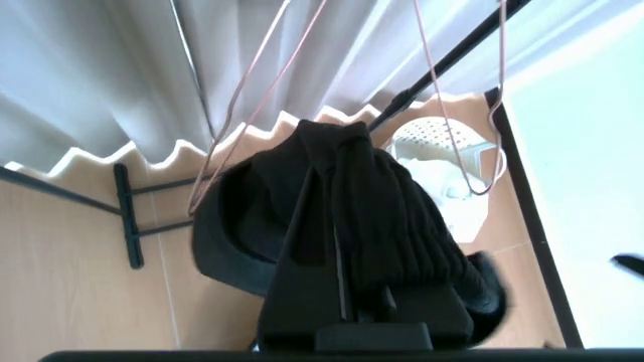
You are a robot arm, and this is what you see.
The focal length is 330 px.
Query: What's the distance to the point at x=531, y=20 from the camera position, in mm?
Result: 999 mm
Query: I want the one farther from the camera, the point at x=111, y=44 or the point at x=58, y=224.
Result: The point at x=58, y=224
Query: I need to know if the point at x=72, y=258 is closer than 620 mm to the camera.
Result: No
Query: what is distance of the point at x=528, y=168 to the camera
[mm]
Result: 1601 mm
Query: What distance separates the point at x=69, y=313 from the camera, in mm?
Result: 1132 mm
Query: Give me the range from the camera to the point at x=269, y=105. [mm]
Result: 1187 mm
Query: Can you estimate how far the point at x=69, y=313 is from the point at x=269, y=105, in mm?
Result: 1003 mm
